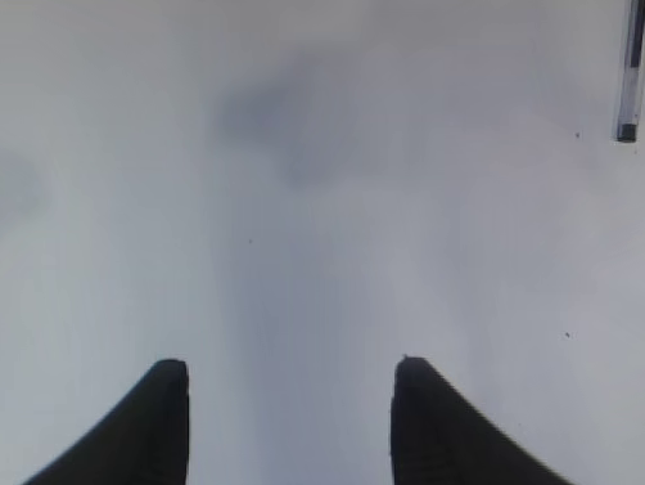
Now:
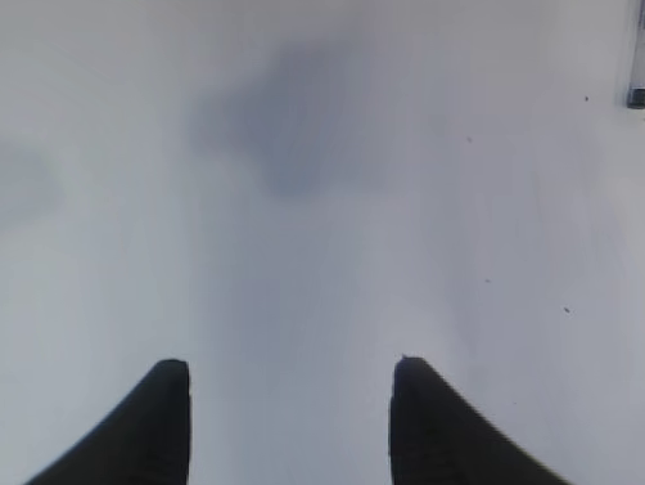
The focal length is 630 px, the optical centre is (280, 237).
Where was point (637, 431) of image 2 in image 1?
[640, 447]
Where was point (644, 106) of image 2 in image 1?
[633, 140]
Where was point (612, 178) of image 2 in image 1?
[605, 207]
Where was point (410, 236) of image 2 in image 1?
[415, 266]
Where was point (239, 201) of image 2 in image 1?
[256, 238]
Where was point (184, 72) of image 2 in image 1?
[203, 123]
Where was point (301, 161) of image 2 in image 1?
[311, 200]
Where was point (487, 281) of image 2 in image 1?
[489, 306]
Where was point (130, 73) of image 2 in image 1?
[155, 127]
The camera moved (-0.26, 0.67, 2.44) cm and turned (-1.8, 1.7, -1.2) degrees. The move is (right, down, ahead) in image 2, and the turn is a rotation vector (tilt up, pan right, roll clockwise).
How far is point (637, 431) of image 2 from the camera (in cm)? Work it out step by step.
Match in image 1: (640, 447)
Lens distortion: small
Corrected for the turn = (640, 447) rotated by (1.8, -1.7, 1.2) degrees = (608, 429)
Disparity in x = 608 − 637 = -29 px
Pixels from centre = 608 − 280 = 328 px
Depth = (focal length × move right − pixels from centre × move ahead) ÷ disparity = (630 × (-0.26) − 328 × 2.44) ÷ (-29) = (-163.8 − 800.32) ÷ (-29) = -964.12 ÷ (-29) = 33.2 cm
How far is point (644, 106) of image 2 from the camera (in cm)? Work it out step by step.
Match in image 1: (633, 140)
Lens distortion: small
Corrected for the turn = (633, 140) rotated by (1.8, -1.7, 1.2) degrees = (613, 129)
Disparity in x = 613 − 644 = -31 px
Pixels from centre = 613 − 280 = 333 px
Depth = (focal length × move right − pixels from centre × move ahead) ÷ disparity = (630 × (-0.26) − 333 × 2.44) ÷ (-31) = (-163.8 − 812.52) ÷ (-31) = -976.32 ÷ (-31) = 31.5 cm
